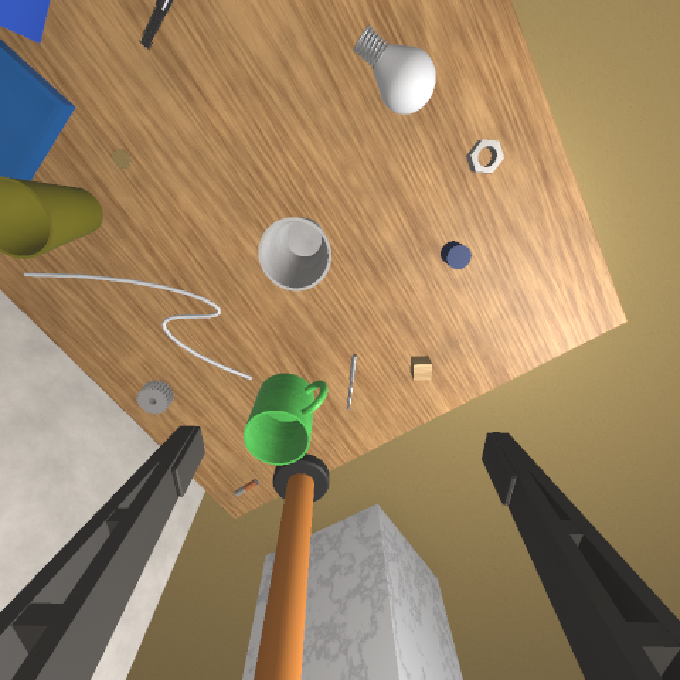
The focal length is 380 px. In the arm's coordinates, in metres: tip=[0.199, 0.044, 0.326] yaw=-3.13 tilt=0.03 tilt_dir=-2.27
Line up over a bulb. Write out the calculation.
Bulb: pixel (398, 72)
Going straight down, the gripper lands at: (338, 236)
Error right in the image: about 0.055 m
Error up in the image: about 0.156 m
Image right, in the arm's axes = (cos(yaw), sin(yaw)) = (cos(-3.13), sin(-3.13)) = (-1.000, -0.012)
Image up, in the arm's axes = (-sin(yaw), cos(yaw)) = (0.012, -1.000)
Move = error right * image right + error up * image up = 0.055 * (-1.000, -0.012) + 0.156 * (0.012, -1.000) = (-0.053, -0.157) m
Goal = tip + move = (0.199, 0.044) + (-0.053, -0.157) = (0.146, -0.113) m
Length of the move = sqrt((-0.053)^2 + (-0.157)^2) = 0.166 m
Lined up before moving (within 0.02 m)? 0.166 >= 0.02, so no
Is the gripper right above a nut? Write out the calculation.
Nut: pixel (495, 156)
Going straight down, the gripper lands at: (338, 236)
Error right in the image: about 0.173 m
Error up in the image: about 0.089 m
Image right, in the arm's axes = (cos(yaw), sin(yaw)) = (cos(-3.13), sin(-3.13)) = (-1.000, -0.012)
Image up, in the arm's axes = (-sin(yaw), cos(yaw)) = (0.012, -1.000)
Move = error right * image right + error up * image up = 0.173 * (-1.000, -0.012) + 0.089 * (0.012, -1.000) = (-0.172, -0.091) m
Goal = tip + move = (0.199, 0.044) + (-0.172, -0.091) = (0.027, -0.047) m
Length of the move = sqrt((-0.172)^2 + (-0.091)^2) = 0.195 m
Lined up (within 0.02 m)? 0.195 >= 0.02, so no
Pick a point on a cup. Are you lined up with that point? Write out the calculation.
Cup: pixel (295, 254)
Going straight down, the gripper lands at: (338, 236)
Error right in the image: about -0.053 m
Error up in the image: about -0.022 m
Image right, in the arm's axes = (cos(yaw), sin(yaw)) = (cos(-3.13), sin(-3.13)) = (-1.000, -0.012)
Image up, in the arm's axes = (-sin(yaw), cos(yaw)) = (0.012, -1.000)
Move = error right * image right + error up * image up = -0.053 * (-1.000, -0.012) + (-0.022) * (0.012, -1.000) = (0.053, 0.023) m
Goal = tip + move = (0.199, 0.044) + (0.053, 0.023) = (0.252, 0.067) m
Length of the move = sqrt(0.053^2 + 0.023^2) = 0.058 m
Lined up (within 0.02 m)? 0.058 >= 0.02, so no
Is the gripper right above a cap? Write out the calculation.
Cap: pixel (455, 255)
Going straight down, the gripper lands at: (338, 236)
Error right in the image: about 0.138 m
Error up in the image: about -0.017 m
Image right, in the arm's axes = (cos(yaw), sin(yaw)) = (cos(-3.13), sin(-3.13)) = (-1.000, -0.012)
Image up, in the arm's axes = (-sin(yaw), cos(yaw)) = (0.012, -1.000)
Move = error right * image right + error up * image up = 0.138 * (-1.000, -0.012) + (-0.017) * (0.012, -1.000) = (-0.138, 0.015) m
Goal = tip + move = (0.199, 0.044) + (-0.138, 0.015) = (0.061, 0.059) m
Length of the move = sqrt((-0.138)^2 + 0.015^2) = 0.139 m
Lined up (within 0.02 m)? 0.139 >= 0.02, so no
